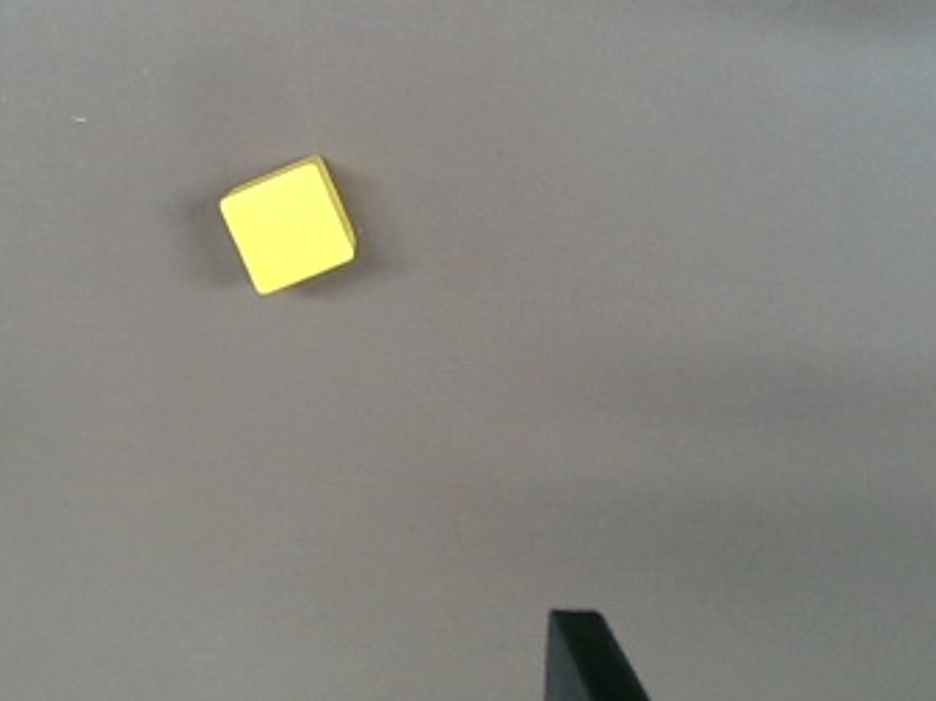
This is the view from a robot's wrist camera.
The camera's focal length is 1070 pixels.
Could you tell me the side and height adjustment to line the gripper up with the yellow block at pixel 288,224? No need to be exact.
0 cm right, then 3 cm up
Tell me the along-axis distance from the gripper's tips to the yellow block at pixel 288,224. No need to be exact.
34 cm
